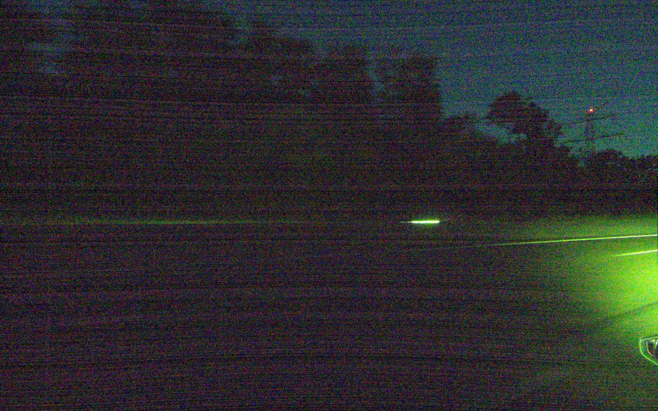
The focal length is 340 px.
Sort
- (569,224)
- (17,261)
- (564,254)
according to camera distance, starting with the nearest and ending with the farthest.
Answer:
(17,261) → (564,254) → (569,224)

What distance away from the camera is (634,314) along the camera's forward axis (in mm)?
4975

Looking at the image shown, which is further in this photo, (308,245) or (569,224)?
(569,224)

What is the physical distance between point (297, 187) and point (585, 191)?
195ft

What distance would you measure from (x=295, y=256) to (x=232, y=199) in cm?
2343

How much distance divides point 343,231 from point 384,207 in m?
30.2

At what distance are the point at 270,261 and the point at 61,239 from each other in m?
4.85

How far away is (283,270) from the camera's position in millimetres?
7678

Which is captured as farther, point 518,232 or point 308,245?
point 518,232

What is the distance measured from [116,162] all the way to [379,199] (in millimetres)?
27554

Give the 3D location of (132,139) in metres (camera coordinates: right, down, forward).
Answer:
(-24.54, -8.10, 41.61)

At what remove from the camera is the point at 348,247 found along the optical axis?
1172 centimetres

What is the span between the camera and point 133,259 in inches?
333

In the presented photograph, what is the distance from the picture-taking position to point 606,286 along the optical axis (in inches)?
268

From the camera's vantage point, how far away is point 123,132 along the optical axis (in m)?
44.7

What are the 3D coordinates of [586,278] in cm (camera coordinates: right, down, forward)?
(570, 151, 754)

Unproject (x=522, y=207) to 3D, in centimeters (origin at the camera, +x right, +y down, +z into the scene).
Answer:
(3130, -4, 5522)

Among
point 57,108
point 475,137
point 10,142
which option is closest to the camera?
point 10,142

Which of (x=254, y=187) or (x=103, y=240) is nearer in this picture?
(x=103, y=240)

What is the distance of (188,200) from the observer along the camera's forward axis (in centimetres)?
3049

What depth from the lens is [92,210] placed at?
89.9 feet

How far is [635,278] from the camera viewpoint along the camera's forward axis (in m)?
7.74

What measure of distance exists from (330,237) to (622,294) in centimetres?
760
